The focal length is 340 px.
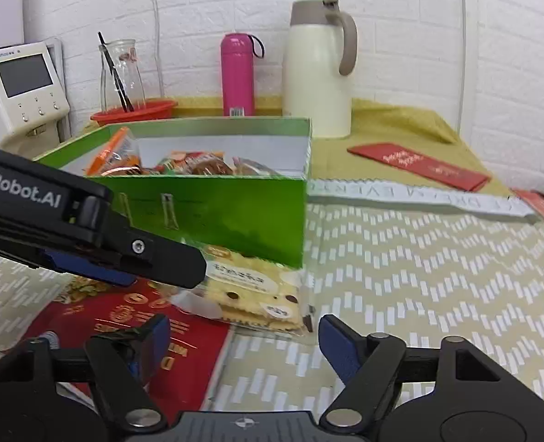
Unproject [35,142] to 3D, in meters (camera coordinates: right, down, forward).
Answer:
(-0.579, -0.204, 0.686)

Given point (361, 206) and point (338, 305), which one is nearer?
point (338, 305)

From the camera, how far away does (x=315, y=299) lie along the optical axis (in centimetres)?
21.4

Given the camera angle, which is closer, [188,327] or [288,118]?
[188,327]

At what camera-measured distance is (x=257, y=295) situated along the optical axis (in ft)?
0.625

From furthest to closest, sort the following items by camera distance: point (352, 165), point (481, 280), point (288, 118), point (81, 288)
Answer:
point (352, 165)
point (288, 118)
point (481, 280)
point (81, 288)

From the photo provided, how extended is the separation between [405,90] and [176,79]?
0.496 meters

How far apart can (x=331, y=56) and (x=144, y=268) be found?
1.750ft

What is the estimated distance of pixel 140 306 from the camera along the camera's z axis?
18.4 centimetres

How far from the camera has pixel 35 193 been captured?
3.11 inches

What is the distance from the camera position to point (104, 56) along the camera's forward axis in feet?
1.836

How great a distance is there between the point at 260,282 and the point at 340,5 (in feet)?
2.043

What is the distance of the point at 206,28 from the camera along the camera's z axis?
2.109ft

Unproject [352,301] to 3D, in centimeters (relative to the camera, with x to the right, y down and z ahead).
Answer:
(5.1, 5.0, 20.8)

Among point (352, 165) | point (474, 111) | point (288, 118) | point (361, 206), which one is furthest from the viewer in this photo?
point (474, 111)

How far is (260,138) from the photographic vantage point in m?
0.406

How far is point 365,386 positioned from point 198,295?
12.4cm

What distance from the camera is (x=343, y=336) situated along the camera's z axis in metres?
0.112

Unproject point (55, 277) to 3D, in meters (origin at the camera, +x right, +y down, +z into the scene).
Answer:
(-0.170, 0.043, 0.229)

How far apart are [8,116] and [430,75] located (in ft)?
2.943

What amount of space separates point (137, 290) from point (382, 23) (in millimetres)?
663

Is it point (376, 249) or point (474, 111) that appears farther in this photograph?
point (474, 111)

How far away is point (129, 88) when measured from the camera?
0.611 m
